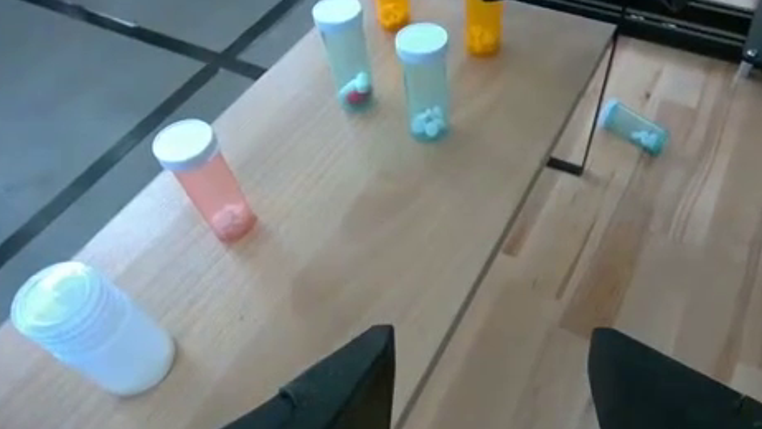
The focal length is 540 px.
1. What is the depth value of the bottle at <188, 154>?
It's about 23.1 centimeters away.
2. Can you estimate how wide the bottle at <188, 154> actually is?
About 2.4 centimeters.
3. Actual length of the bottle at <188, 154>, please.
It's about 6.5 centimeters long.
